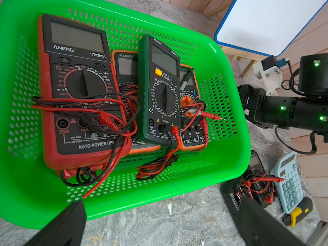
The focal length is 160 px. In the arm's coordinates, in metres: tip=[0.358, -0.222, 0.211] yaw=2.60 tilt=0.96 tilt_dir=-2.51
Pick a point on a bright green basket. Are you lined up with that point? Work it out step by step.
Bright green basket: pixel (7, 191)
Where the gripper would land if lowered vertically: (116, 196)
Error right in the picture ≈ -0.094 m
Error up in the picture ≈ 0.007 m
Picture right, in the arm's axes = (cos(yaw), sin(yaw)) = (cos(2.60), sin(2.60)) = (-0.857, 0.516)
Picture up, in the arm's axes = (-sin(yaw), cos(yaw)) = (-0.516, -0.857)
Move = error right · picture right + error up · picture up = -0.094 · (-0.857, 0.516) + 0.007 · (-0.516, -0.857) = (0.077, -0.055) m
Target = tip + move = (0.358, -0.222) + (0.077, -0.055) = (0.435, -0.277) m
Distance to move = √(0.077² + (-0.055)²) = 0.095 m
Lined up (within 0.02 m)? 0.095 ≥ 0.02, so no
